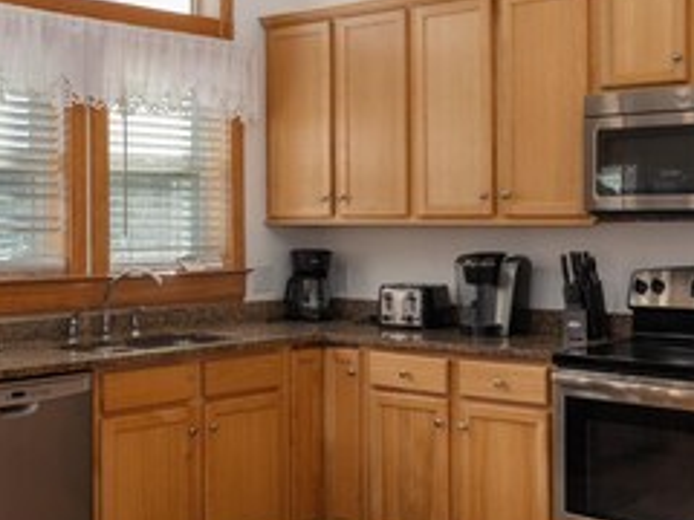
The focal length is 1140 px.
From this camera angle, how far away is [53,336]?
446cm

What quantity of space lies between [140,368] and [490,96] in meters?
1.72

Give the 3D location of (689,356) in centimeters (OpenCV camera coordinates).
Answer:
(115, 32, 390)

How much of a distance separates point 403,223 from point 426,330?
1.52 feet

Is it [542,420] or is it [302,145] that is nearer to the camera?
[542,420]

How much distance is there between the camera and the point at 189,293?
502 cm

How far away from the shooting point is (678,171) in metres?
3.97

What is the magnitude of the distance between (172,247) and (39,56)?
1055 millimetres

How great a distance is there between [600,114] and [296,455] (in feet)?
5.95

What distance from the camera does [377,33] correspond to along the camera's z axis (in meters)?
4.89

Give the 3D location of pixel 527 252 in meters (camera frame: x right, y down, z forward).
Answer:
(0.75, -0.03, 4.80)

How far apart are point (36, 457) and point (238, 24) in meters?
2.31

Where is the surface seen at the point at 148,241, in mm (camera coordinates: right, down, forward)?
(-854, -83, 4888)

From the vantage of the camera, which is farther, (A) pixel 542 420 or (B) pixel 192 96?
(B) pixel 192 96

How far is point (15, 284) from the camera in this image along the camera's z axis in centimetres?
434

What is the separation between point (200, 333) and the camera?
15.8 ft

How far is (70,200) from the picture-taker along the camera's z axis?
4563mm

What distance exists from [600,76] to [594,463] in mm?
1400

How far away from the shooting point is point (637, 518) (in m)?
3.86

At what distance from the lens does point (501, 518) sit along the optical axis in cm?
422
